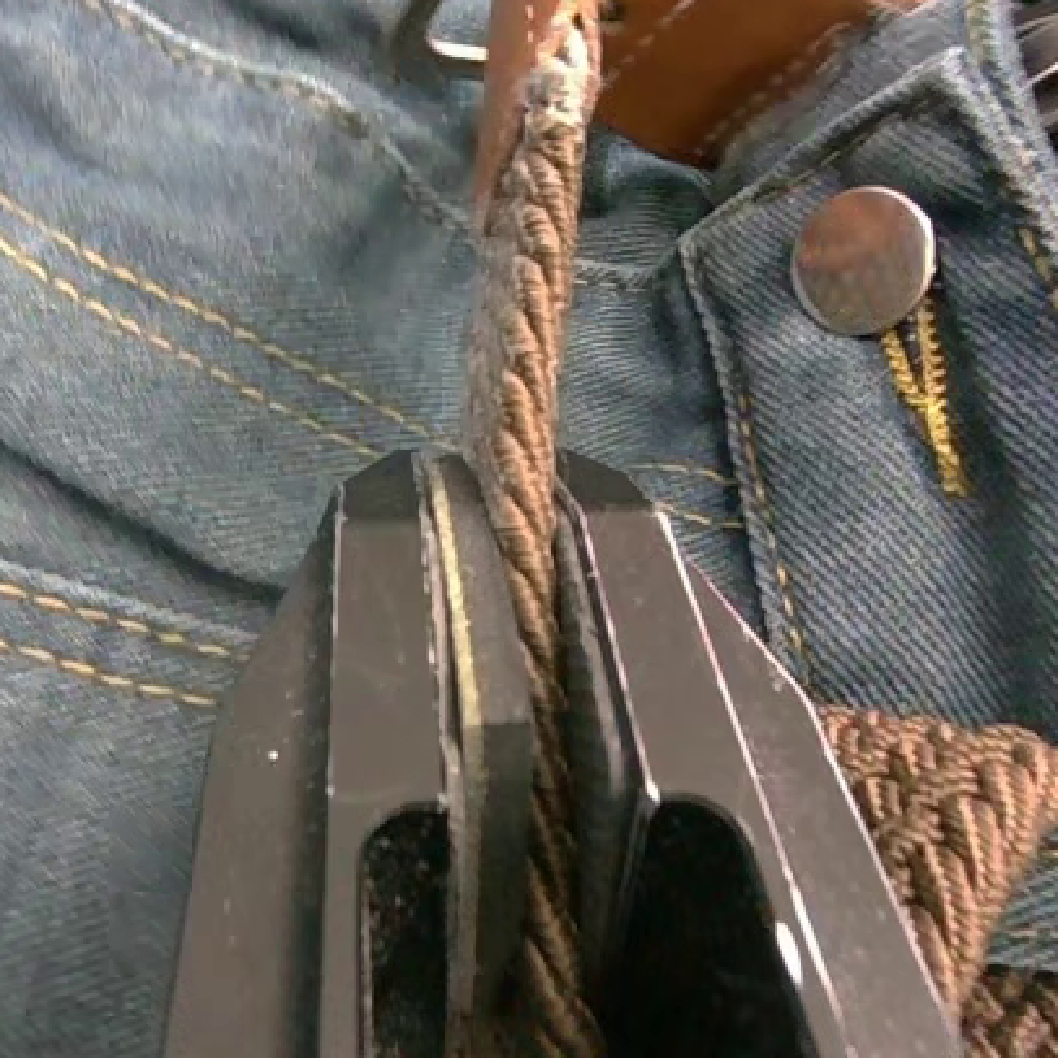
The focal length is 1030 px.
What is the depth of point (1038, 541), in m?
0.099
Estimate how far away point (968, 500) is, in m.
0.106
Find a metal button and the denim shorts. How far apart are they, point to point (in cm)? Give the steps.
Metal button: at (866, 245), depth ≈ 11.7 cm
Denim shorts: at (45, 253), depth ≈ 11.8 cm
Gap in the image plane ≈ 9.4 cm
Depth gap = 11.8 - 11.7 = 0.1 cm
Straight-line distance = √(gap in the image plane² + depth gap²) = √(9.4² + 0.1²) = 9.4 cm
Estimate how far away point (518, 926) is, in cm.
6.3
